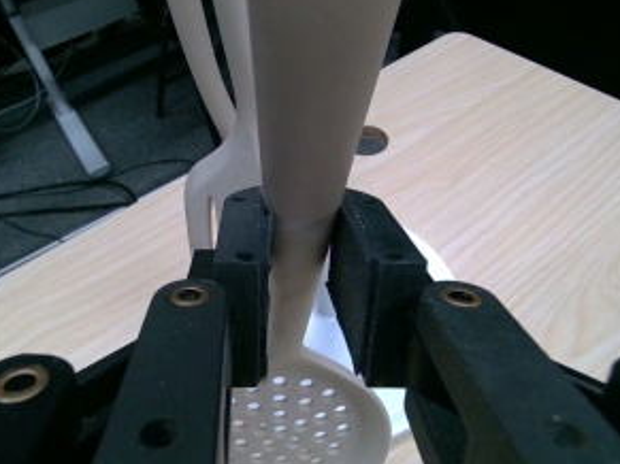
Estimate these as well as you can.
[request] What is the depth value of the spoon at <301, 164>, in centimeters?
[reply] Roughly 8.7 centimeters from the viewpoint.
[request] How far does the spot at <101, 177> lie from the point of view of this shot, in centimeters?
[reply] About 140.0 centimeters from the camera.
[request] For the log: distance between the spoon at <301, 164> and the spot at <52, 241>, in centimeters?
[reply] I get 136.9 centimeters.
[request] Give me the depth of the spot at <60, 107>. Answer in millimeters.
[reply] Estimated at 1525 millimeters.
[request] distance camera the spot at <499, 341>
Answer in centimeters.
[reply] I'd estimate 6.8 centimeters.
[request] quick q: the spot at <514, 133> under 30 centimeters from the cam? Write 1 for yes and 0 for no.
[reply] 0
